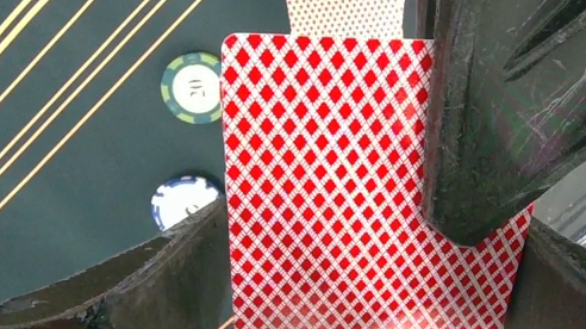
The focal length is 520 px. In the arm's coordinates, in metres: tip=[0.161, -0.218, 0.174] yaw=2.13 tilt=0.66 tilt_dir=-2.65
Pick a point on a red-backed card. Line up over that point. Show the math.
Red-backed card: pixel (371, 304)
Going straight down, the gripper lands at: (363, 209)
Error right in the image ≈ 0.001 m
Error up in the image ≈ -0.010 m
Image right, in the arm's axes = (cos(yaw), sin(yaw)) = (cos(2.13), sin(2.13)) = (-0.531, 0.848)
Image up, in the arm's axes = (-sin(yaw), cos(yaw)) = (-0.848, -0.531)
Move = error right × image right + error up × image up = 0.001 × (-0.531, 0.848) + (-0.010) × (-0.848, -0.531) = (0.008, 0.006) m
New position = tip + move = (0.161, -0.218) + (0.008, 0.006) = (0.169, -0.212) m
Distance to move = √(0.008² + 0.006²) = 0.010 m
Lined up before the move (within 0.02 m)? 0.010 < 0.02, so yes
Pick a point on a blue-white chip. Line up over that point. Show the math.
Blue-white chip: pixel (188, 192)
Going straight down, the gripper lands at: (363, 209)
Error right in the image ≈ -0.094 m
Error up in the image ≈ -0.044 m, ignoring height (the point only appears above the landing spot because of the viewpoint)
Image right, in the arm's axes = (cos(yaw), sin(yaw)) = (cos(2.13), sin(2.13)) = (-0.531, 0.848)
Image up, in the arm's axes = (-sin(yaw), cos(yaw)) = (-0.848, -0.531)
Move = error right × image right + error up × image up = -0.094 × (-0.531, 0.848) + (-0.044) × (-0.848, -0.531) = (0.087, -0.056) m
New position = tip + move = (0.161, -0.218) + (0.087, -0.056) = (0.248, -0.274) m
Distance to move = √(0.087² + (-0.056)²) = 0.103 m
Lined up before the move (within 0.02 m)? 0.103 ≥ 0.02, so no
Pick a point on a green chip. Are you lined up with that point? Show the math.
Green chip: pixel (192, 75)
Going straight down, the gripper lands at: (363, 209)
Error right in the image ≈ -0.088 m
Error up in the image ≈ 0.025 m
Image right, in the arm's axes = (cos(yaw), sin(yaw)) = (cos(2.13), sin(2.13)) = (-0.531, 0.848)
Image up, in the arm's axes = (-sin(yaw), cos(yaw)) = (-0.848, -0.531)
Move = error right × image right + error up × image up = -0.088 × (-0.531, 0.848) + 0.025 × (-0.848, -0.531) = (0.026, -0.088) m
New position = tip + move = (0.161, -0.218) + (0.026, -0.088) = (0.187, -0.306) m
Distance to move = √(0.026² + (-0.088)²) = 0.092 m
Lined up (within 0.02 m)? 0.092 ≥ 0.02, so no
